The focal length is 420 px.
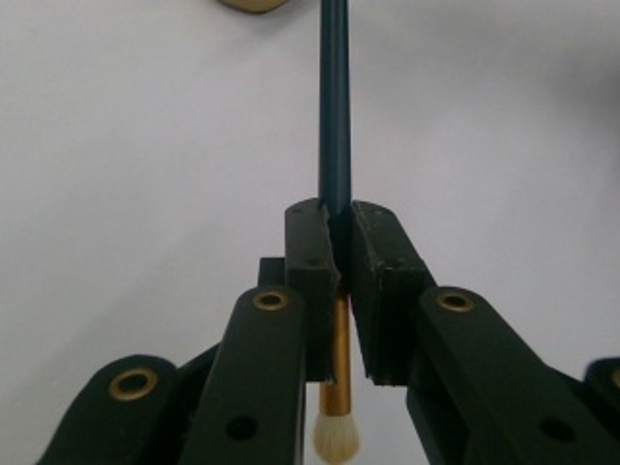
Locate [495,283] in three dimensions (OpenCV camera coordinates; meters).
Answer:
(0.089, 0.025, 0.206)

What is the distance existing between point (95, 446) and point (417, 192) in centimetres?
20.4

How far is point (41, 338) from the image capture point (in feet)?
0.506

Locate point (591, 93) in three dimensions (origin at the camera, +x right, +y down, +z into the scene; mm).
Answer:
(202, -100, 307)

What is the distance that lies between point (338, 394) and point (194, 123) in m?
0.179

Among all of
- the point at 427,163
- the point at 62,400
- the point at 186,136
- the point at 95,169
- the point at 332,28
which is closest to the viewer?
the point at 332,28

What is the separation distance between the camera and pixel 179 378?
2.44 inches

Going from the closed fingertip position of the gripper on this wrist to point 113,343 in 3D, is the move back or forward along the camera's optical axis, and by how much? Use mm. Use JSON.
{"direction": "forward", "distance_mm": 46}

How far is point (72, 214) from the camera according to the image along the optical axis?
7.27 inches

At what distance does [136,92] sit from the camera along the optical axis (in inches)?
9.16

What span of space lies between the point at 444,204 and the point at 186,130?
0.472 feet

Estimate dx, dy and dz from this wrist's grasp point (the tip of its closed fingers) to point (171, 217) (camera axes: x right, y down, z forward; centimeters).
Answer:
(-7.0, -0.9, 8.1)

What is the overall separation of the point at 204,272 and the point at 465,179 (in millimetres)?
154

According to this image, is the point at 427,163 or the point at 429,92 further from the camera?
the point at 429,92

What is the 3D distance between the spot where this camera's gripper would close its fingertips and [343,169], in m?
0.019

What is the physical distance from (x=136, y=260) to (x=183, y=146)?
7.0 cm

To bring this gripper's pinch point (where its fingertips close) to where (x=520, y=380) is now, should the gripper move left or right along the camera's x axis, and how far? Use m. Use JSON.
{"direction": "right", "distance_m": 0.023}

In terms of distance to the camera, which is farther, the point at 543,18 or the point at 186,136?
the point at 543,18

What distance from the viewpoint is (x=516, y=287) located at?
0.678ft

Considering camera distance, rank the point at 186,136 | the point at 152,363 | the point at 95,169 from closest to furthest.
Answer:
the point at 152,363 < the point at 95,169 < the point at 186,136

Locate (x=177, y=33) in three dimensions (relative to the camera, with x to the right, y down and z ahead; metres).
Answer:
(-0.086, -0.128, 0.267)

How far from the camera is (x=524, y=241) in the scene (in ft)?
0.734

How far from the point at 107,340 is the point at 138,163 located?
90 mm

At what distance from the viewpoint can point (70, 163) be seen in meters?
0.199

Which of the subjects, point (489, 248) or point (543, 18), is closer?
point (489, 248)

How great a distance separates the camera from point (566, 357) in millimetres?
191

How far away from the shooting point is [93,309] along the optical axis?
16.4 centimetres
